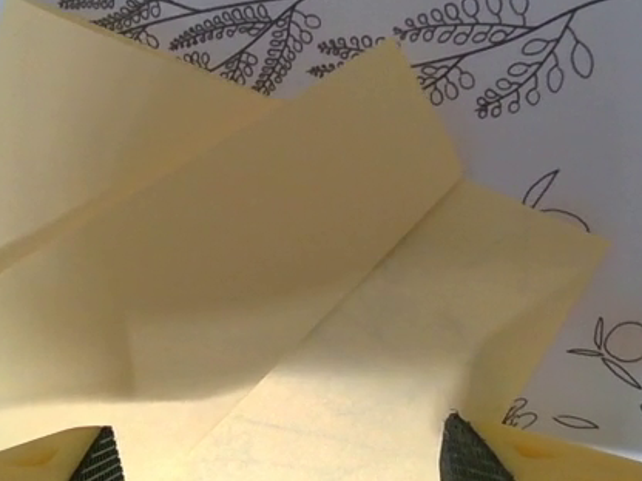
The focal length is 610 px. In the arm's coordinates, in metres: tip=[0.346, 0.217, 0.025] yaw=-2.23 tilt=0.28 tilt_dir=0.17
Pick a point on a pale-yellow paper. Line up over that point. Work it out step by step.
Pale-yellow paper: pixel (266, 287)
Spot straight below the gripper: (296, 410)
Offset right in the image ≈ -0.003 m
Offset up in the image ≈ 0.024 m
Image right, in the arm's axes = (cos(yaw), sin(yaw)) = (cos(-2.23), sin(-2.23)) = (-0.612, -0.790)
Image up, in the arm's axes = (-sin(yaw), cos(yaw)) = (0.790, -0.612)
Move = offset right × image right + offset up × image up = -0.003 × (-0.612, -0.790) + 0.024 × (0.790, -0.612) = (0.021, -0.012) m
Goal = tip + move = (0.346, 0.217) + (0.021, -0.012) = (0.367, 0.205) m
Distance to move = √(0.021² + (-0.012)²) = 0.024 m
Lined up already (within 0.02 m)? 0.024 ≥ 0.02, so no
